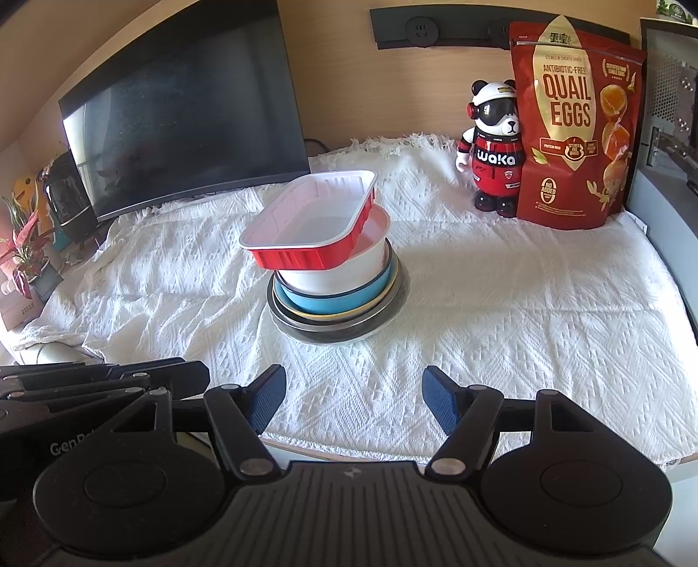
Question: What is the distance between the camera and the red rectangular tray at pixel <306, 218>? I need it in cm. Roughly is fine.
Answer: roughly 38 centimeters

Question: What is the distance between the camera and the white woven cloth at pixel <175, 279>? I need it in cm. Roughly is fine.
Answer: roughly 56 centimeters

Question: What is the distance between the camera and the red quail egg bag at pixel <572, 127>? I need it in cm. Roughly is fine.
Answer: roughly 36 centimeters

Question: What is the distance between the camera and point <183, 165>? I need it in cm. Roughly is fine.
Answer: roughly 62 centimeters

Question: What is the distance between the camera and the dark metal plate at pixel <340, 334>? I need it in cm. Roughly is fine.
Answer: roughly 36 centimeters

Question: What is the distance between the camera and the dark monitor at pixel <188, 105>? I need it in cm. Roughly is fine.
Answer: roughly 52 centimeters

